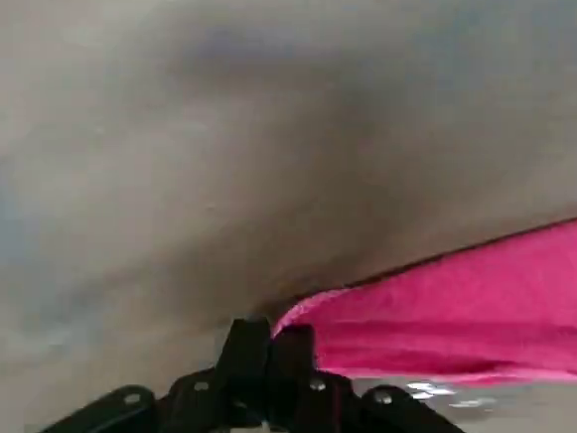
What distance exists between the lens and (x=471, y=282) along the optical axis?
0.169m

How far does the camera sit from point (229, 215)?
156 mm

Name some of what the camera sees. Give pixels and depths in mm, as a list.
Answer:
- small wet glint [443, 395]: 207 mm
- rag [472, 312]: 173 mm

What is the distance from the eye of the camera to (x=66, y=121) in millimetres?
139

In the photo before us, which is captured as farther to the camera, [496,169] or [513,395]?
[513,395]

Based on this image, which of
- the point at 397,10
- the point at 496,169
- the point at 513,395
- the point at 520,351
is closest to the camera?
the point at 397,10

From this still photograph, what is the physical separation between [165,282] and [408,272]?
107 mm

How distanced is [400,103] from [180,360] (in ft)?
0.497

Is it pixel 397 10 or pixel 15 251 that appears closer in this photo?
pixel 397 10

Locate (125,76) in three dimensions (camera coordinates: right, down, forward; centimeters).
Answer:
(-5.6, -4.8, 13.4)

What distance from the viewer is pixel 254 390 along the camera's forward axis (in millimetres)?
109

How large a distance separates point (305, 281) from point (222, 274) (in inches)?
1.42

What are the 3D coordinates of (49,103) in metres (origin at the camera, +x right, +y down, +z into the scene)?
(-0.084, -0.040, 0.136)

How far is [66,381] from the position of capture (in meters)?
0.187

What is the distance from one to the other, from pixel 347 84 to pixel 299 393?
103 mm

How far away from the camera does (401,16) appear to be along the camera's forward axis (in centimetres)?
13.0

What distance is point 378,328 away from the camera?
174 mm

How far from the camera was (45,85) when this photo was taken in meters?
0.134
